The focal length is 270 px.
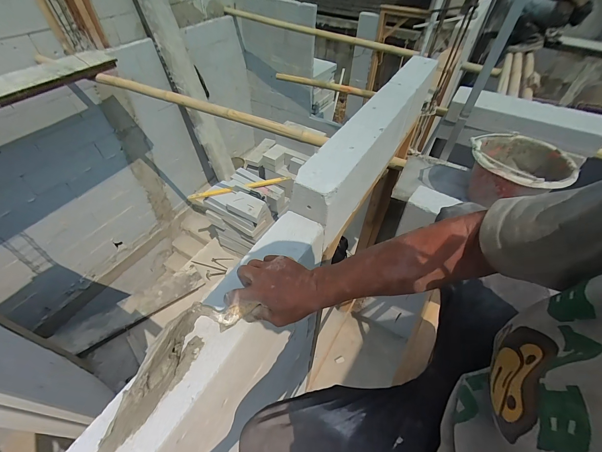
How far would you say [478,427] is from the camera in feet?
0.99

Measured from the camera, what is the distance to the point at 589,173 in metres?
1.19

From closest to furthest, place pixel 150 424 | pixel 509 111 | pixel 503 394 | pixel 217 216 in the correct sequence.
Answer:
pixel 503 394 < pixel 150 424 < pixel 509 111 < pixel 217 216

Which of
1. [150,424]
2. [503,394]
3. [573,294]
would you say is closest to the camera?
[573,294]

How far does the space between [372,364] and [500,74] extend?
2598 millimetres

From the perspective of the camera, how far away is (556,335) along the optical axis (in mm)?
242

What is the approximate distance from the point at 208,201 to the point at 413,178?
213.5 cm

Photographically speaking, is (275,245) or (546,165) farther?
(546,165)

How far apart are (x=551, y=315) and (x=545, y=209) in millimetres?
96

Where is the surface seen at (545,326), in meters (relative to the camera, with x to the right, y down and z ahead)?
(0.225, 0.093, 0.253)

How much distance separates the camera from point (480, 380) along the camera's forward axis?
356 millimetres

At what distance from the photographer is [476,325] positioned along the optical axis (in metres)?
0.45

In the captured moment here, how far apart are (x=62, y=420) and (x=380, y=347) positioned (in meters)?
2.21

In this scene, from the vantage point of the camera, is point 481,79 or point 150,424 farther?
point 481,79

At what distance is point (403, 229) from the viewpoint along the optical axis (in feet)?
2.99

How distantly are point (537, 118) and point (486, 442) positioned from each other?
1441mm

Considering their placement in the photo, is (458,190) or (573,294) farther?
(458,190)

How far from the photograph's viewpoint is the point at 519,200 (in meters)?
0.30

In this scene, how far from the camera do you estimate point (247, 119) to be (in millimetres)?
1629

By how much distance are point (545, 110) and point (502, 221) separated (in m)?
1.40

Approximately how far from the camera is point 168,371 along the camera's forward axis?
1.204 feet

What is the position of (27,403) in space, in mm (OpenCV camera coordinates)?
(-996, 644, 999)

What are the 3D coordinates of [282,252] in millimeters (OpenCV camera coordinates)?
(-38, 54, 554)
